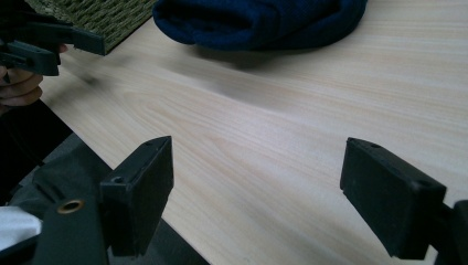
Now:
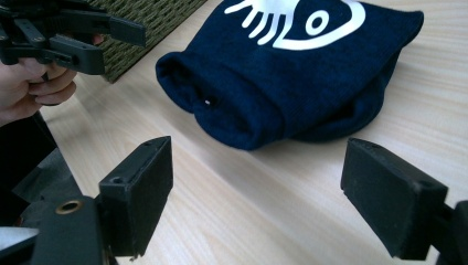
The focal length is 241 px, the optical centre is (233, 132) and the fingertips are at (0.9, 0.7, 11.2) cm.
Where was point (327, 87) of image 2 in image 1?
out of view
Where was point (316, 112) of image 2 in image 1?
[307, 6]
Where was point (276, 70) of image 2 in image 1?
out of view
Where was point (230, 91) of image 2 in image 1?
[227, 1]
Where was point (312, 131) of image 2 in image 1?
[305, 30]
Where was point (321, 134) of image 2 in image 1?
[314, 31]
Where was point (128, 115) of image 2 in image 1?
[125, 73]
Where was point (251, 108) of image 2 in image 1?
[248, 6]
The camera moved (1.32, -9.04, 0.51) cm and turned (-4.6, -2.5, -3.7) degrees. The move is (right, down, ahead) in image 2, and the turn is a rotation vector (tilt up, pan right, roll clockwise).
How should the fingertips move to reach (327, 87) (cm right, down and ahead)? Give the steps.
Same point in image 1: out of view, so can't triangulate
Depth by eye: about 16.9 cm
Right of the camera = (x - centre x) * depth / focal length = (327 - 233) * 16.9 / 241 = 6.6 cm
Down from the camera = (y - centre y) * depth / focal length = (87 - 132) * 16.9 / 241 = -3.2 cm
Offset = (right, down, depth) - fingertips = (6.6, -3.2, 16.9) - (0.9, 0.7, 11.2) = (5.7, -3.9, 5.7) cm
Is that point where the fingertips would close? no
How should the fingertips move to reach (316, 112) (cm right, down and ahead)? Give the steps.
Same point in image 1: (307, 6)
Lens distortion: small
Corrected for the turn = (307, 6) rotated by (4.6, 2.5, 3.7) degrees = (332, -16)
Parallax in y = -16 - 112 = -128 px
Pixels from centre = -16 - 132 = -148 px
Depth = (focal length * move down - pixels from centre * move ahead) / parallax = (241 * (-9.04) - (-148) * 0.51) / (-128) = (-2178.64 - (-75.48)) / (-128) = -2103.16 / (-128) = 16.4 cm
Right of the camera = (x - centre x) * depth / focal length = (316 - 233) * 16.4 / 241 = 5.6 cm
Down from the camera = (y - centre y) * depth / focal length = (112 - 132) * 16.4 / 241 = -1.4 cm
Offset = (right, down, depth) - fingertips = (5.6, -1.4, 16.4) - (0.9, 0.7, 11.2) = (4.7, -2.1, 5.2) cm
Is that point where the fingertips would close? no
